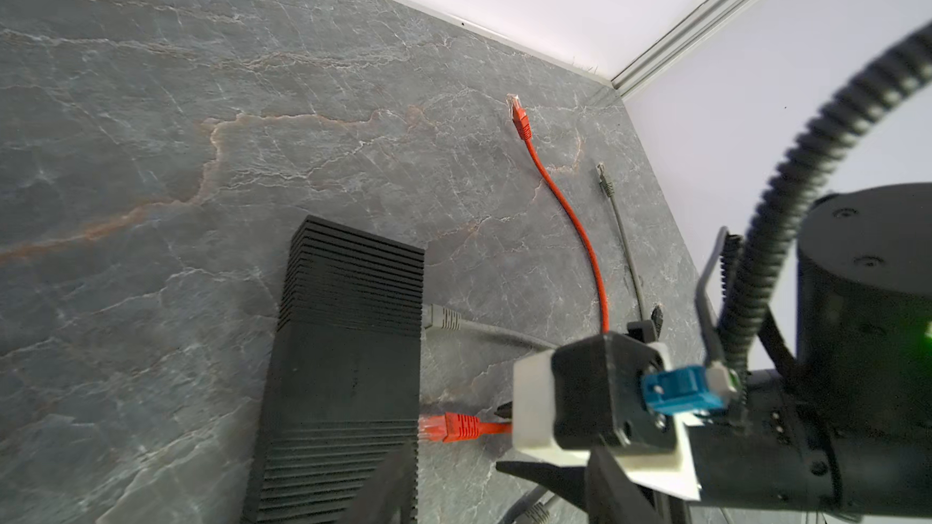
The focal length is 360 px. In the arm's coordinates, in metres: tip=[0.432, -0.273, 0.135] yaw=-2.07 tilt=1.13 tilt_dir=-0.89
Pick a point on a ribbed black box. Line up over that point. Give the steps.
Ribbed black box: pixel (343, 378)
Going straight down, the gripper lands at: (358, 482)
Gap right in the image ≈ -0.014 m
Gap up in the image ≈ 0.039 m
Image right, in the arm's axes = (cos(yaw), sin(yaw)) = (cos(-2.07), sin(-2.07)) = (-0.479, -0.878)
Image up, in the arm's axes = (-sin(yaw), cos(yaw)) = (0.878, -0.479)
Move = gap right × image right + gap up × image up = -0.014 × (-0.479, -0.878) + 0.039 × (0.878, -0.479) = (0.041, -0.006) m
New position = tip + move = (0.432, -0.273) + (0.041, -0.006) = (0.473, -0.279) m
Length of the move = √(0.041² + (-0.006)²) = 0.041 m
Lined up before moving (within 0.02 m)? 0.041 ≥ 0.02, so no
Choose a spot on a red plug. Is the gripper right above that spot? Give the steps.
Red plug: pixel (453, 427)
Going straight down, the gripper lands at: (358, 482)
Gap right in the image ≈ 0.059 m
Gap up in the image ≈ 0.026 m
Image right, in the arm's axes = (cos(yaw), sin(yaw)) = (cos(-2.07), sin(-2.07)) = (-0.479, -0.878)
Image up, in the arm's axes = (-sin(yaw), cos(yaw)) = (0.878, -0.479)
Move = gap right × image right + gap up × image up = 0.059 × (-0.479, -0.878) + 0.026 × (0.878, -0.479) = (-0.005, -0.064) m
New position = tip + move = (0.432, -0.273) + (-0.005, -0.064) = (0.427, -0.337) m
Length of the move = √((-0.005)² + (-0.064)²) = 0.064 m
Lined up (within 0.02 m)? 0.064 ≥ 0.02, so no
